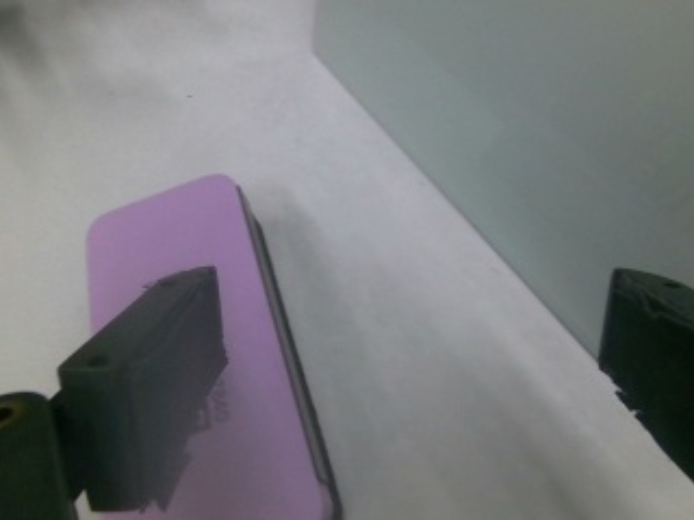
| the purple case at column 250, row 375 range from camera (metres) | 0.118 |
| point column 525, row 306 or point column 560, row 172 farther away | point column 525, row 306 |
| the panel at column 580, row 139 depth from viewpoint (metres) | 0.116 |
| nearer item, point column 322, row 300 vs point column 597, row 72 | point column 597, row 72 |
